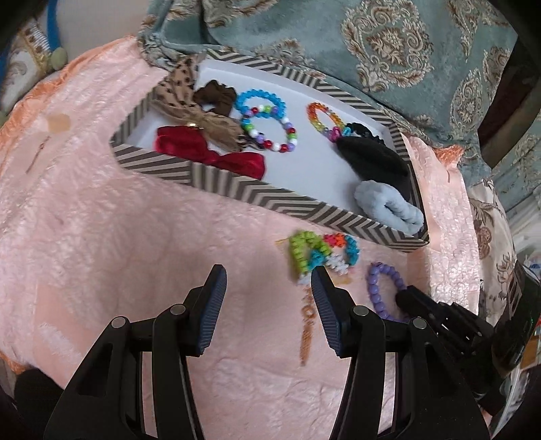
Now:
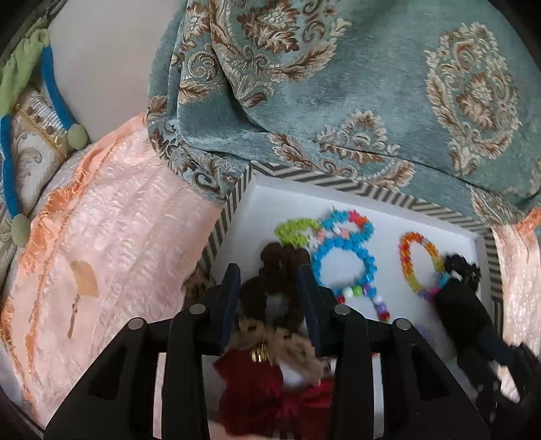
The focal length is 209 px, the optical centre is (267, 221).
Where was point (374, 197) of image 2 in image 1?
[287, 76]
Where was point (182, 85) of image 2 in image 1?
[172, 8]
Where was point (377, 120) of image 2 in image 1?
[300, 44]
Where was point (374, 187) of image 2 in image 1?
[287, 68]
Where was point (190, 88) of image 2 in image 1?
[177, 11]
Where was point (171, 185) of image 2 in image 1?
[145, 67]
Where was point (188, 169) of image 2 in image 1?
[161, 58]
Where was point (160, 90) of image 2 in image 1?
[154, 11]
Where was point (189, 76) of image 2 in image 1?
[179, 3]
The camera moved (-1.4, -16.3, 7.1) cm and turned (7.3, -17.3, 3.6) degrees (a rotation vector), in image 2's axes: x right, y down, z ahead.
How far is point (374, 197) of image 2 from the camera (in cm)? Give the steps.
In image 1: (287, 76)
Lens distortion: too large to triangulate
Depth by eye ≈ 19.4 cm
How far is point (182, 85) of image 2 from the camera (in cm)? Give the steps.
In image 1: (172, 8)
Lens distortion: too large to triangulate
Depth by eye ≈ 19.7 cm
